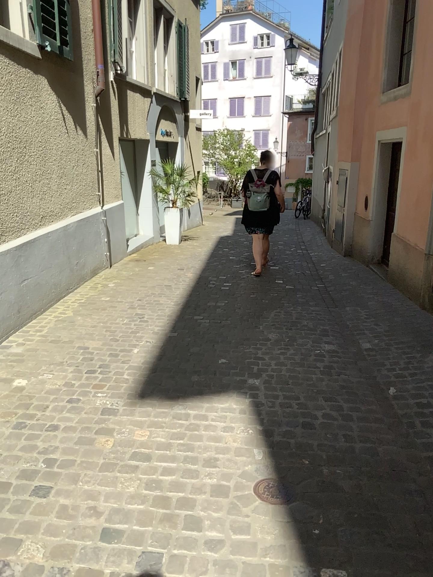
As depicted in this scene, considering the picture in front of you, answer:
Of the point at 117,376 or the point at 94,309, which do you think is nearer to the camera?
the point at 117,376

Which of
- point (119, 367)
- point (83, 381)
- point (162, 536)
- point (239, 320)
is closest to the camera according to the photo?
point (162, 536)

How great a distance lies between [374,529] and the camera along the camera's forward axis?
73.3 inches

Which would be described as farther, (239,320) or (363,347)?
(239,320)

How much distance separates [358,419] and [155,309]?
2.44 metres

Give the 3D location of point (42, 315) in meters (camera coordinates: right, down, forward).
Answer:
(-1.55, 0.25, 4.25)

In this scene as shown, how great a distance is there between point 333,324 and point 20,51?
3.62 meters

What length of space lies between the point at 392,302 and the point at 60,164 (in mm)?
3666

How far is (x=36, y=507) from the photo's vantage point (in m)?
1.92

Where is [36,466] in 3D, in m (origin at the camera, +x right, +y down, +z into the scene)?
(-0.82, 0.81, 2.17)

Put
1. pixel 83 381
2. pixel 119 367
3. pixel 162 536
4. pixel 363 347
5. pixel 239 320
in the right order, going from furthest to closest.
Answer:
pixel 239 320
pixel 363 347
pixel 119 367
pixel 83 381
pixel 162 536

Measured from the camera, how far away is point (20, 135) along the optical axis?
405 cm

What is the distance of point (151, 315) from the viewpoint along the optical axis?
440 cm

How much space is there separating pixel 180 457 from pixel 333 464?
2.37 ft

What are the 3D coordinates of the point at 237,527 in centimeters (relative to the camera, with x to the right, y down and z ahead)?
(7, 93, 185)

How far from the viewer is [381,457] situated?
2.32 m

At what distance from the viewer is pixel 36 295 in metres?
4.27

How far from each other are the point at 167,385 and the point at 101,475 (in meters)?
0.95

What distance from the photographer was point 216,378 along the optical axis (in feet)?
10.3

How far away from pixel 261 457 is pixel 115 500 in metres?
0.72

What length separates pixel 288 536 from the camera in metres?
1.81

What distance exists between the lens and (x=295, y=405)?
110 inches

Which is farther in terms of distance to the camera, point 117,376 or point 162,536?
point 117,376
